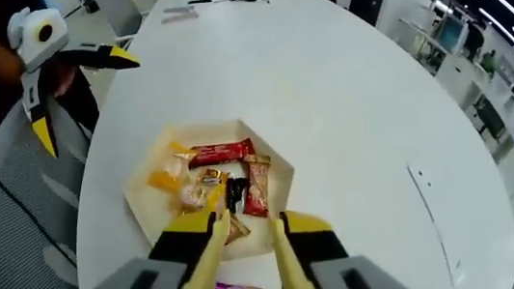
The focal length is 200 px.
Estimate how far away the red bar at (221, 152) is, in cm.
28.1
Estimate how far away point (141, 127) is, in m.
0.32
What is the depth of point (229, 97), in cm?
38.5
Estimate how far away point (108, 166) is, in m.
0.26
